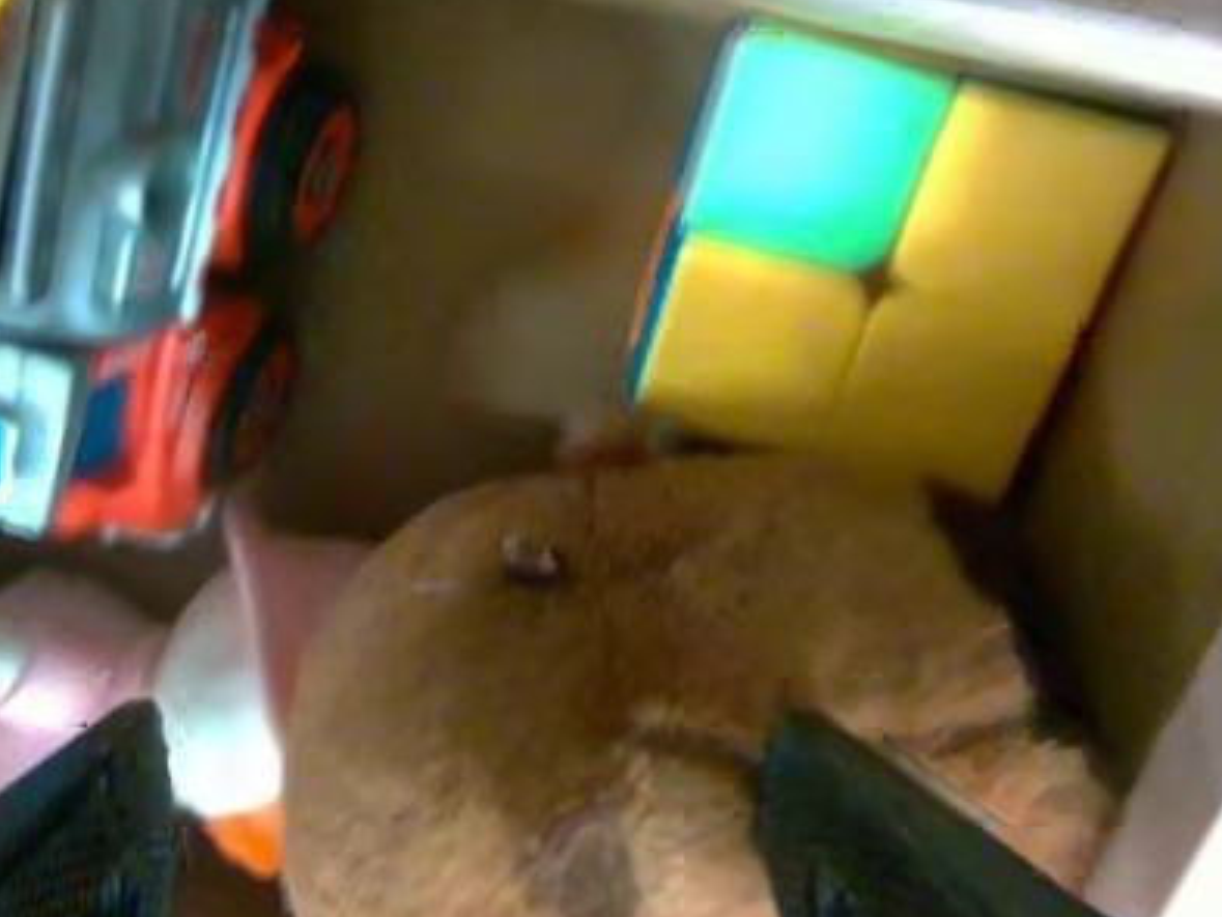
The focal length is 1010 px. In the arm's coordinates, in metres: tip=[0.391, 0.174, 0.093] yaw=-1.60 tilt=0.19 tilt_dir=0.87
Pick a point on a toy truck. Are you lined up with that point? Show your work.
Toy truck: at (82, 125)
Going straight down, the gripper lands at: (482, 723)
Offset right in the picture: about -0.052 m
Offset up in the picture: about 0.056 m
Picture right, in the arm's axes = (cos(yaw), sin(yaw)) = (cos(-1.60), sin(-1.60)) = (-0.029, -1.000)
Picture up, in the arm's axes = (-sin(yaw), cos(yaw)) = (1.000, -0.029)
Move = offset right * picture right + offset up * picture up = -0.052 * (-0.029, -1.000) + 0.056 * (1.000, -0.029) = (0.058, 0.050) m
Target = tip + move = (0.391, 0.174) + (0.058, 0.050) = (0.449, 0.224) m
Length of the move = sqrt(0.058^2 + 0.050^2) = 0.077 m
Lined up (within 0.02 m)? 0.077 >= 0.02, so no
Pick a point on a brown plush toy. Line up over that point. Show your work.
Brown plush toy: at (586, 629)
Going straight down, the gripper lands at: (482, 723)
Offset right in the picture: about 0.010 m
Offset up in the picture: about 0.005 m
Picture right, in the arm's axes = (cos(yaw), sin(yaw)) = (cos(-1.60), sin(-1.60)) = (-0.029, -1.000)
Picture up, in the arm's axes = (-sin(yaw), cos(yaw)) = (1.000, -0.029)
Move = offset right * picture right + offset up * picture up = 0.010 * (-0.029, -1.000) + 0.005 * (1.000, -0.029) = (0.005, -0.010) m
Target = tip + move = (0.391, 0.174) + (0.005, -0.010) = (0.396, 0.164) m
Length of the move = sqrt(0.005^2 + (-0.010)^2) = 0.011 m
Lined up before moving (within 0.02 m)? 0.011 < 0.02, so yes
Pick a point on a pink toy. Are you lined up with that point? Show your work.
Pink toy: at (54, 654)
Going straight down, the gripper lands at: (482, 723)
Offset right in the picture: about -0.084 m
Offset up in the picture: about -0.036 m, after correcting for the viewing angle (in raw pixels, the point is above the landing spot)
Picture right, in the arm's axes = (cos(yaw), sin(yaw)) = (cos(-1.60), sin(-1.60)) = (-0.029, -1.000)
Picture up, in the arm's axes = (-sin(yaw), cos(yaw)) = (1.000, -0.029)
Move = offset right * picture right + offset up * picture up = -0.084 * (-0.029, -1.000) + (-0.036) * (1.000, -0.029) = (-0.034, 0.085) m
Target = tip + move = (0.391, 0.174) + (-0.034, 0.085) = (0.357, 0.259) m
Length of the move = sqrt((-0.034)^2 + 0.085^2) = 0.092 m
Lined up (within 0.02 m)? 0.092 >= 0.02, so no
